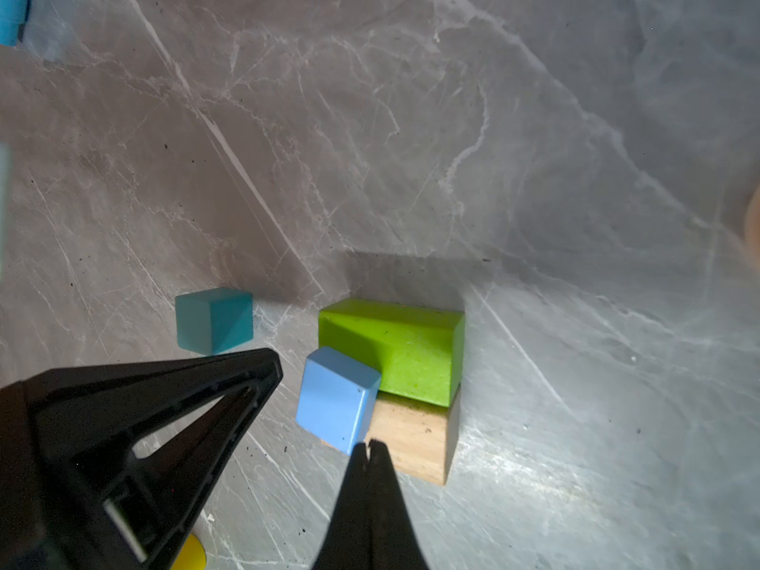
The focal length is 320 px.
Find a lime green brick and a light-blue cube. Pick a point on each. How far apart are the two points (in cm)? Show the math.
Lime green brick: pixel (406, 341), depth ≈ 12.7 cm
Light-blue cube: pixel (340, 384), depth ≈ 12.5 cm
Gap in the image plane ≈ 3.1 cm
Depth gap = 12.7 - 12.5 = 0.2 cm
Distance = sqrt(gap in the image plane^2 + depth gap^2) = sqrt(3.1^2 + 0.2^2) = 3.1 cm
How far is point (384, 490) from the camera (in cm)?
7.3
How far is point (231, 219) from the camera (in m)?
0.201
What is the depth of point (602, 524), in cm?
13.3
